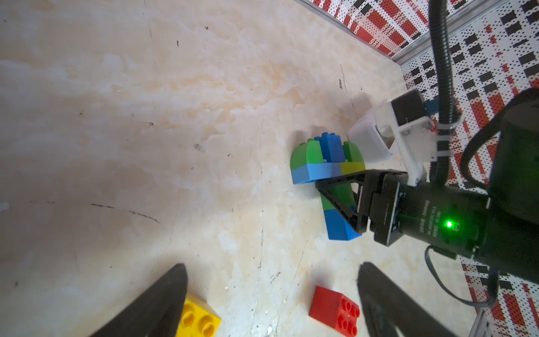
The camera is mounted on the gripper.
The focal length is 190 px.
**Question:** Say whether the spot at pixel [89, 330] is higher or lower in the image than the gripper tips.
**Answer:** lower

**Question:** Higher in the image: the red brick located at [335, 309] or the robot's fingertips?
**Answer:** the robot's fingertips

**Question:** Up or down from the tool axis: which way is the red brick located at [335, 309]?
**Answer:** down

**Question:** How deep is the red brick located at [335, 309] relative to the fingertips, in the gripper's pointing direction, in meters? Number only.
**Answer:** 0.052

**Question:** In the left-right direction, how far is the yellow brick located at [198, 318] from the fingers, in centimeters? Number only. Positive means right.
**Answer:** -5.0

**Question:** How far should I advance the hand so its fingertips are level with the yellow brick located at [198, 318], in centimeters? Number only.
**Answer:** 0.8

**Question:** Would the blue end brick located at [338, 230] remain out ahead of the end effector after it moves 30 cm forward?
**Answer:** no

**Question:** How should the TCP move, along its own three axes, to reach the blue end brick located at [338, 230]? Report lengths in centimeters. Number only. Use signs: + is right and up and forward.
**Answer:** (8.9, -9.9, 12.8)

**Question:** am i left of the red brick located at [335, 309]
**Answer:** yes

